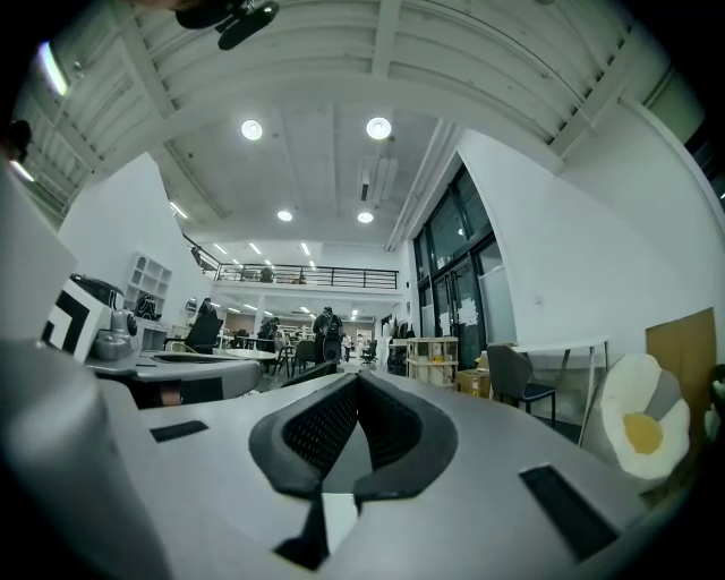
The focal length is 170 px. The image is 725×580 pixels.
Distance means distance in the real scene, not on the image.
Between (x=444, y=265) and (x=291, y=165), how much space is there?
199.23 inches

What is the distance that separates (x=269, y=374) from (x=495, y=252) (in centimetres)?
471.4

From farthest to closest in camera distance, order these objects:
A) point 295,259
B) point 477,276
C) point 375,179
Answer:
1. point 295,259
2. point 375,179
3. point 477,276

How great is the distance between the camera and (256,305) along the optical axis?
6.069 metres

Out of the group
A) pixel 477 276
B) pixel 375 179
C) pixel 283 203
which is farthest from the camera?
pixel 283 203

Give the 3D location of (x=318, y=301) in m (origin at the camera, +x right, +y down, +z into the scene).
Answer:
(-1.548, 0.537, 6.149)

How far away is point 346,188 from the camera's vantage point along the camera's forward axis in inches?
196.14

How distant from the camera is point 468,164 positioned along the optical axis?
7.896ft

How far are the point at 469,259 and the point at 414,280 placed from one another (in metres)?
2.296

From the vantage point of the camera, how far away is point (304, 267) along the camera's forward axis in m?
6.255

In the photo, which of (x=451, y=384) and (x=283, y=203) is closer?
(x=451, y=384)

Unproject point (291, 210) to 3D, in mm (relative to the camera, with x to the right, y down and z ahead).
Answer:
(-2582, -2873, 5807)

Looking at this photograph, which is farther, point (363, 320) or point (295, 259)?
point (363, 320)

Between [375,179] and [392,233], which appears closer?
[375,179]

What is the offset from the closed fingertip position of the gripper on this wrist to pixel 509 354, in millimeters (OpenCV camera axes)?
(1005, 398, 792)

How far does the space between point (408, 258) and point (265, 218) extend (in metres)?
5.649

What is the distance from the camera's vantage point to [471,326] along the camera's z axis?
2.839 m

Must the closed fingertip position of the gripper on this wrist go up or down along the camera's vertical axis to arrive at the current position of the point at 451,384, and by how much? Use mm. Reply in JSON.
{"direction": "down", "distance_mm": 1143}

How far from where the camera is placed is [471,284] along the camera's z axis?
295.0 centimetres

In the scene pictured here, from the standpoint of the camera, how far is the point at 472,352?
8.911 feet

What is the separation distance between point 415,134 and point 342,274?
4810mm

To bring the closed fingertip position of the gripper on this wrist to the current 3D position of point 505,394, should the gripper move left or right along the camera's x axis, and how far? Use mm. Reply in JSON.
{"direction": "right", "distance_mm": 1069}

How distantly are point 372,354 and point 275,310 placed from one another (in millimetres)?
4370

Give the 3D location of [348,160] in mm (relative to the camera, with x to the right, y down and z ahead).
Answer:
(-352, -3497, 4077)

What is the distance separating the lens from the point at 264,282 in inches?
237.41

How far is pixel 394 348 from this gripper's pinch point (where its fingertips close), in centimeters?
464.3

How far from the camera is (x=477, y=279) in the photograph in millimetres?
2800
